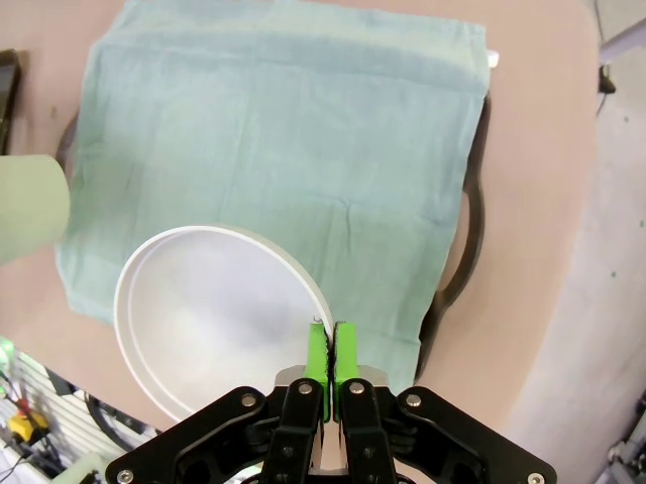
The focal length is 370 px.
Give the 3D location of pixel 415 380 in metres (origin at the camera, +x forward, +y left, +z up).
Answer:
(0.301, -0.077, -0.115)

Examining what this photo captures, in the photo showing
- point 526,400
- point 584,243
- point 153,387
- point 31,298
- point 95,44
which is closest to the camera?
point 153,387

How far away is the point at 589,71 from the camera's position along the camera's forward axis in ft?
0.849

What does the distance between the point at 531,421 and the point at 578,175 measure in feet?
4.620

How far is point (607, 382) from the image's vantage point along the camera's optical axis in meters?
1.182

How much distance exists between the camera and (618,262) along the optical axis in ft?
3.637

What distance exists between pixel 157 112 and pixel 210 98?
58 millimetres

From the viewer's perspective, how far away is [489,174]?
291mm

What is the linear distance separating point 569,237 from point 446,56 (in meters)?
0.195

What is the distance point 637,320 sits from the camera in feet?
3.683

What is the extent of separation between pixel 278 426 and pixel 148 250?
0.393 feet

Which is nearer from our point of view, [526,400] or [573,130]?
[573,130]

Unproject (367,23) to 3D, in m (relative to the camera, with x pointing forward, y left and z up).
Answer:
(0.279, -0.035, 0.199)

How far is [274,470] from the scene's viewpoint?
7.6 centimetres

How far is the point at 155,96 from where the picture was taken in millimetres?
309

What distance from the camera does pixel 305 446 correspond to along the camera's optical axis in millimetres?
83

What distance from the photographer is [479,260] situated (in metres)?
0.303

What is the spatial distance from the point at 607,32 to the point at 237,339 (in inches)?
64.97

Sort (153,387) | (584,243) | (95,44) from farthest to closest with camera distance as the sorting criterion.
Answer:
(584,243) → (95,44) → (153,387)

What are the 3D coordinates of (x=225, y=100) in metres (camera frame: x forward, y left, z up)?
(0.302, 0.091, 0.134)

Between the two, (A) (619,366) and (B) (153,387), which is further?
(A) (619,366)

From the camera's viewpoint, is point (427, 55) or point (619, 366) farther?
point (619, 366)

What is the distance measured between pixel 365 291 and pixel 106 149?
296 millimetres
